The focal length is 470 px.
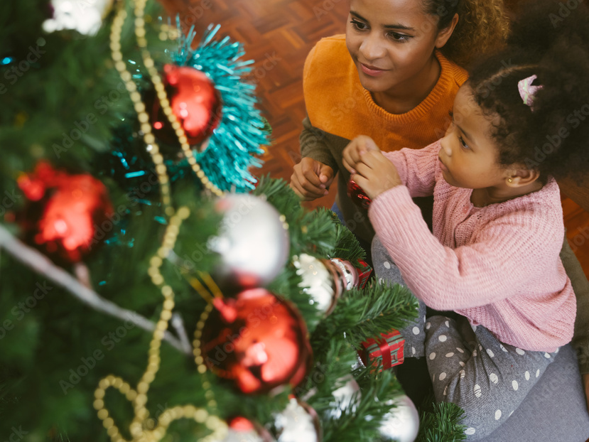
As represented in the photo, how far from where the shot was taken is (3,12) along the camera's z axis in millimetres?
270

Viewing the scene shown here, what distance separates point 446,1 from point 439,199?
37 centimetres

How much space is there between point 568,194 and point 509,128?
38 cm

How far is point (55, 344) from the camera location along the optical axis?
1.03ft

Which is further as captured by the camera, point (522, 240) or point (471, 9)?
point (471, 9)

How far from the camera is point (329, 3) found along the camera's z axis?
2228 mm

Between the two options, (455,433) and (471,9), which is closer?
(455,433)

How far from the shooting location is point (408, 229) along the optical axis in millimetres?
709

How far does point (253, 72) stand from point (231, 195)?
66.3 inches

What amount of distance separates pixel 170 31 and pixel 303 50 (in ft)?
5.99

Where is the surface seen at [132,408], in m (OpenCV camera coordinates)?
(-0.11, 0.13, 0.32)

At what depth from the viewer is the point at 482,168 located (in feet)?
2.48

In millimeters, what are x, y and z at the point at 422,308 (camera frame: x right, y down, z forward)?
(242, 166, 893)

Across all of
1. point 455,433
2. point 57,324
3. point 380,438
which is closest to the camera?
point 57,324

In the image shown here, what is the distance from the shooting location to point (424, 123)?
40.1 inches

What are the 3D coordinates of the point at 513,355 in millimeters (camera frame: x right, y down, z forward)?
(385, 237, 835)

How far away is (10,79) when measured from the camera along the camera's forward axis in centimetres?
29

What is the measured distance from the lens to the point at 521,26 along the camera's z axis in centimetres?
78

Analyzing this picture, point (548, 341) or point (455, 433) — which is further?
point (548, 341)

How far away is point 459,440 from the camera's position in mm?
690

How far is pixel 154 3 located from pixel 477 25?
0.81 m

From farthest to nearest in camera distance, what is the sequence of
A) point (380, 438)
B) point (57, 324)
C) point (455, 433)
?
point (455, 433), point (380, 438), point (57, 324)

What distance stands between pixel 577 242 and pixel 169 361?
1692mm
